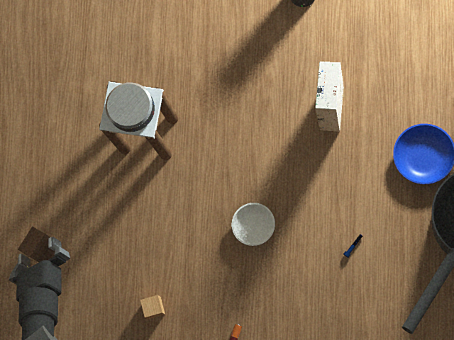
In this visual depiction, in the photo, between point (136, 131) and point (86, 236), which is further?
point (86, 236)

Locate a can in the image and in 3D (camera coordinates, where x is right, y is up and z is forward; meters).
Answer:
[130, 107], at (-0.172, 0.112, 2.486)

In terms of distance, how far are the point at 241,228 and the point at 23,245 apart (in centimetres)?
40.9

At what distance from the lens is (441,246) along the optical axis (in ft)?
8.449

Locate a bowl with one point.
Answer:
(253,224)

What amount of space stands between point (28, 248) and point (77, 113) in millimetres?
309

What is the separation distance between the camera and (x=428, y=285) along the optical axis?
2.483 m

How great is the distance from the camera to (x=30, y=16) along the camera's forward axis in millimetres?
2784

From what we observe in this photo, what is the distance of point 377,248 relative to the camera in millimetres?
2611

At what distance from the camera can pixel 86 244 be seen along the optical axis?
2.677 m

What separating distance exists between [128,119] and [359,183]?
1.532 feet

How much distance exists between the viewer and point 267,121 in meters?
2.685

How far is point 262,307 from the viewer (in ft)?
8.573

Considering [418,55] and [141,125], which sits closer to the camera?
[141,125]

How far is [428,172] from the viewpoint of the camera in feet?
8.610

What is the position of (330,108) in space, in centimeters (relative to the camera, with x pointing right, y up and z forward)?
(18.6, 11.1, 249.9)

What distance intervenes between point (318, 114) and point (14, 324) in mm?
704

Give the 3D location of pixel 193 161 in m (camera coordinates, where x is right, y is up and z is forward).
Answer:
(-0.065, 0.017, 2.686)
